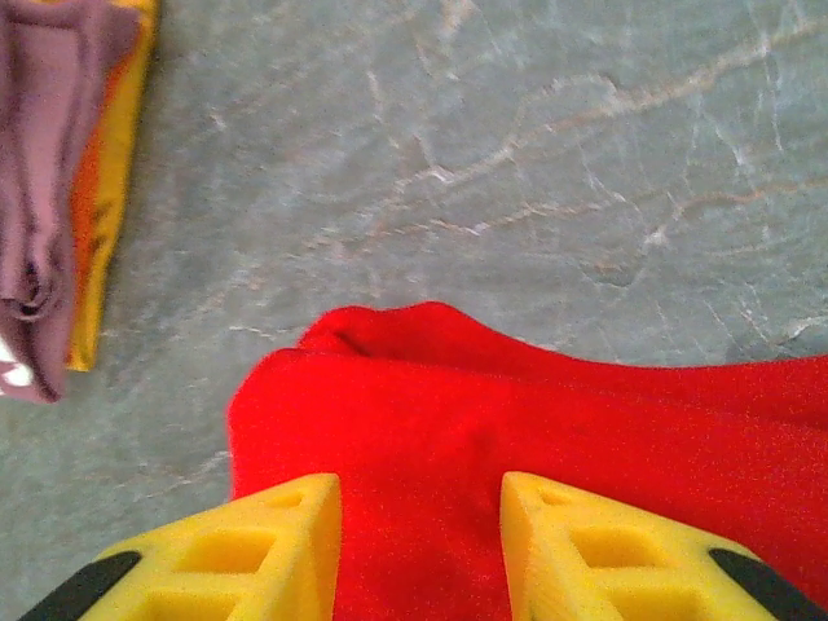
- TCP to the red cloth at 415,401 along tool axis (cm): 4.3
